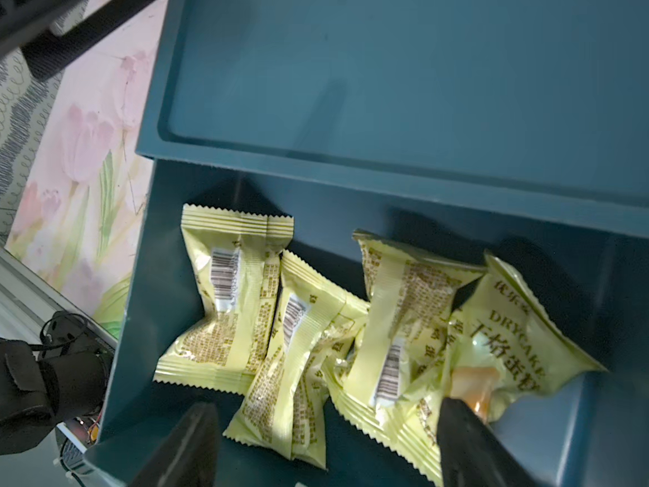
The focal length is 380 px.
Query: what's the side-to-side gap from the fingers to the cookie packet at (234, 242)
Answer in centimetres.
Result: Something like 4.4 cm to the left.
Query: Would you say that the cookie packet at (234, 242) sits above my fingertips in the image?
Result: Yes.
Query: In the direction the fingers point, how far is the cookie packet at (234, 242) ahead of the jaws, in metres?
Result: 0.093 m from the fingertips.
